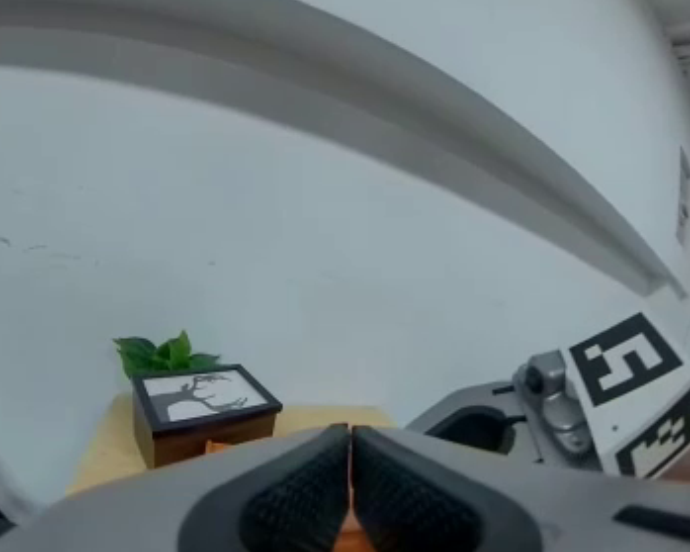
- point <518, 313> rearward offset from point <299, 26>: 18.2 in
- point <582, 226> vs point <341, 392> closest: point <341, 392>
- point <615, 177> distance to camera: 31.5 in
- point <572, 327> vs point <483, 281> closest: point <483, 281>
